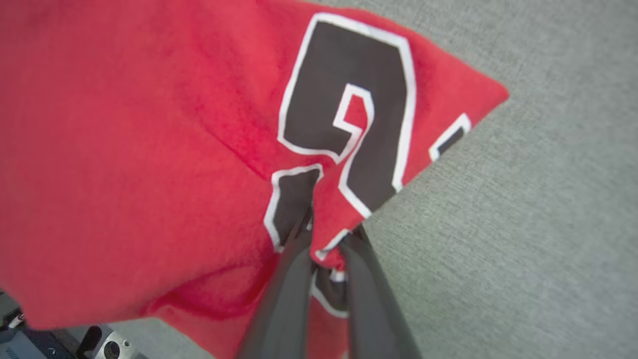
[request] The point at (531, 164) from the point at (434, 325), distance? Use cm. Digits only.
[reply] 7.7
[request] What's the length of the vector from the point at (561, 200) to the point at (455, 37)? Use cm. Digits only.
[reply] 8.0
[request] What's the distance from my viewpoint to the point at (434, 325)? Use cm. Digits only.
[reply] 10.1
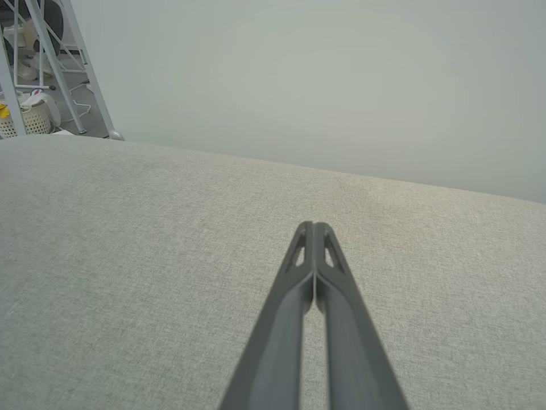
[request] The point at (237, 267) from the point at (26, 331), distance? Use cm. Digits only.
[reply] 16.4
[request] What's the length of the vector from the point at (34, 191) to the point at (492, 78)? Use cm. Digits only.
[reply] 67.6
[request] What's the distance from my viewpoint to the point at (34, 191)? Use cm. Digits only.
[reply] 36.7
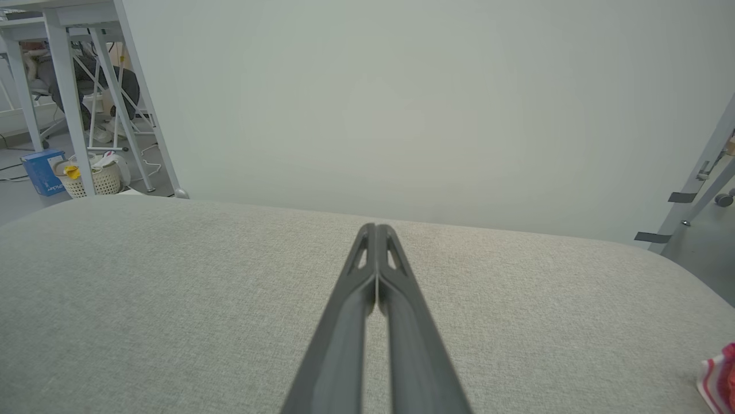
[request] The point at (52, 119) from the point at (486, 260), distance? Use cm. Digits only.
[reply] 293.9
[request] What's the length of the vector from the point at (486, 318) to the point at (570, 282)? Use cm. Digits only.
[reply] 12.4
[request] What's the distance from my viewpoint to the point at (105, 119)? Use cm. Digits only.
[reply] 192.0
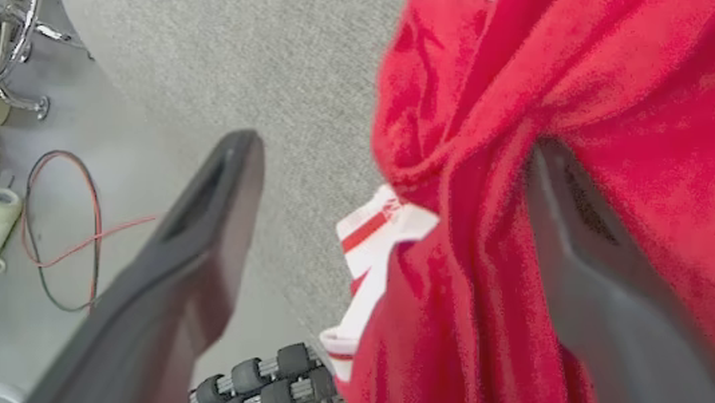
[request] The point at (312, 218) from the point at (589, 222), distance? Use cm. Digits only.
[reply] 12.1
[request] What's the length of the vector from the point at (354, 62) to the point at (648, 321)? Use cm. Digits only.
[reply] 13.6
[request] What's the distance from my viewpoint to the point at (631, 323)? Use cm. Digits only.
[reply] 7.6
